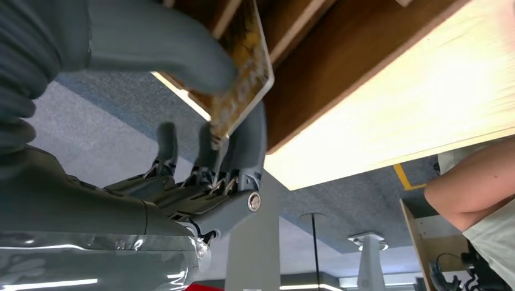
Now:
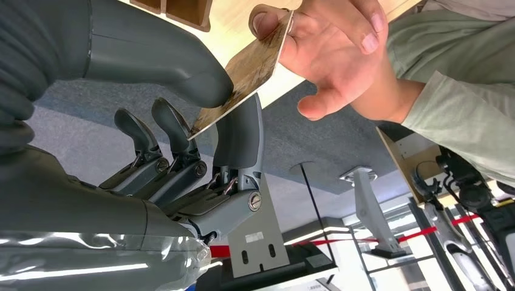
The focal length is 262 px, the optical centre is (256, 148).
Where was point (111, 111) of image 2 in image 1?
[147, 119]
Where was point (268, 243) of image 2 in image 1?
out of view
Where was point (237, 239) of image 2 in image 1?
out of view
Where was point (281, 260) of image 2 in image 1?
out of view
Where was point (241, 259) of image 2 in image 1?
out of view
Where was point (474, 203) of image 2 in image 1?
out of view
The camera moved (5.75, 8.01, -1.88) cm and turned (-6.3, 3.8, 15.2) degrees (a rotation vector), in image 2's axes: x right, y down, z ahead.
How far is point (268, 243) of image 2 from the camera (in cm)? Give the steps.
Same point in image 1: out of view, so can't triangulate
Depth: about 106.4 cm
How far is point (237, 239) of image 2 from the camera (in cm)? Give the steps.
Same point in image 1: out of view, so can't triangulate
Depth: about 108.8 cm
